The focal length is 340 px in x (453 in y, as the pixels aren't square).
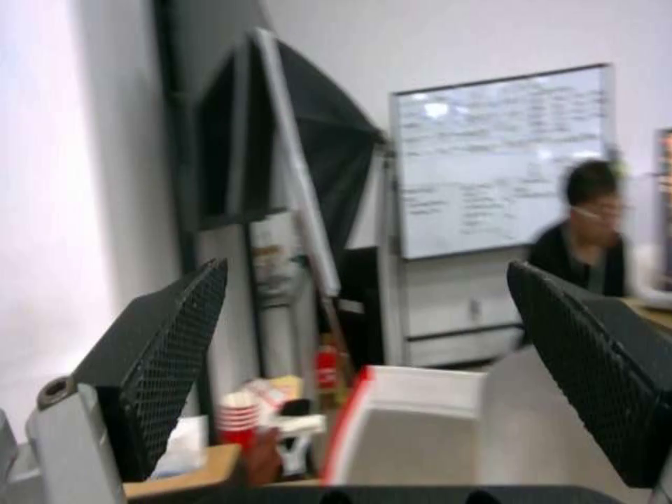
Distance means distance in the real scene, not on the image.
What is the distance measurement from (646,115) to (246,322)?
3.166 m

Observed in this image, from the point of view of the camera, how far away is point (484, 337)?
2.850 meters

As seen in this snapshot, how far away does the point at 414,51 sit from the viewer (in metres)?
2.622

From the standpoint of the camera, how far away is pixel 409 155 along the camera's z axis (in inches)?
100.62

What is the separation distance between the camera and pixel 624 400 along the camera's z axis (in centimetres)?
7.5

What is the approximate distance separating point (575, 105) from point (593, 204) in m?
1.430

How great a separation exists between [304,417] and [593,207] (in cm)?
138.4

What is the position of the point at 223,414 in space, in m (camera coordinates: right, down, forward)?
(-0.343, 0.364, 1.017)

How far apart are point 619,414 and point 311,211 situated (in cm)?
110.0

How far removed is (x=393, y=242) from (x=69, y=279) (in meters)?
2.300

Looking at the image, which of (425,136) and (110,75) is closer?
(110,75)

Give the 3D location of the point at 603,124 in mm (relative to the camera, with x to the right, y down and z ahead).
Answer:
(2001, -734, 2526)

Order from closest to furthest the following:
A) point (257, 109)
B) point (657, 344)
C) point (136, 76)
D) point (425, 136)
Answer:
point (657, 344), point (136, 76), point (257, 109), point (425, 136)

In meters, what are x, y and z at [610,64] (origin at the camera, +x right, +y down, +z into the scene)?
(2.047, -1.067, 2.517)

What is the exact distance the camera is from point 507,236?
2.607m

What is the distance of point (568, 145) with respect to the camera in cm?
254.1

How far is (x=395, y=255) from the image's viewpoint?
8.981ft

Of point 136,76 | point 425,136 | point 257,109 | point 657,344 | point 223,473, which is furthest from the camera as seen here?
point 425,136

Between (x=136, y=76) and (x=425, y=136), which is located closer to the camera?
(x=136, y=76)

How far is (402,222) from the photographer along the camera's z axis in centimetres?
259.9

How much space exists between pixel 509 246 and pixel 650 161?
1195 mm

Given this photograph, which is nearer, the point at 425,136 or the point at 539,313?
the point at 539,313

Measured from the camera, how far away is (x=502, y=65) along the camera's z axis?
2.598m
